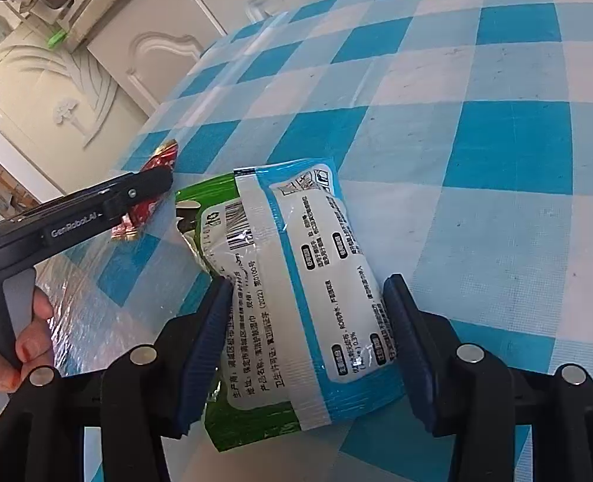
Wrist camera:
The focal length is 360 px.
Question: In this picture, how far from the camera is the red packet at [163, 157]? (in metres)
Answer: The red packet at [163, 157] sits about 0.257 metres away.

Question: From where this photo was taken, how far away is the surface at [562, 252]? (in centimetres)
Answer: Depth: 10.2 centimetres.

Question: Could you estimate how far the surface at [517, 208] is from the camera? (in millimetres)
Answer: Roughly 120 millimetres from the viewpoint.

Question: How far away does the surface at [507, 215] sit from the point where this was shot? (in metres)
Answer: 0.121 metres.

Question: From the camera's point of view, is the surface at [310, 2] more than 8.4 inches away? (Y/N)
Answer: Y

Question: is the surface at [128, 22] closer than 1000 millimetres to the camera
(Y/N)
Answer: Y

